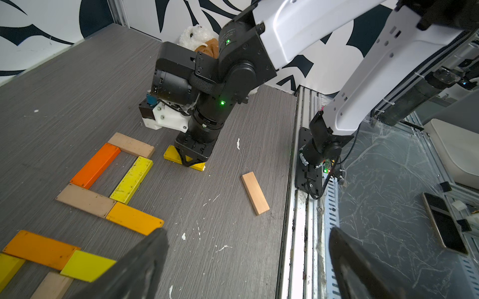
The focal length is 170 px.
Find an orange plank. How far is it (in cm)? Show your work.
Location: (93, 168)
Opposite edges: (89, 160), (103, 172)
Span in pixels = √((103 - 89)² + (172 - 160)²) = 18 px
Real span ≈ 3.5 cm
Depth = focal length · real span / span in pixels = 170 · 3.5 / 18 = 33.1 cm
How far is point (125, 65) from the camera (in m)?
0.516
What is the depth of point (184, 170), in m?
0.383
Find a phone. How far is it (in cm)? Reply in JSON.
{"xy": [438, 216], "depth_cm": 47.1}
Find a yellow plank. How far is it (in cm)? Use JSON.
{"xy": [128, 185], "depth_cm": 32.7}
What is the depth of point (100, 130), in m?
0.387
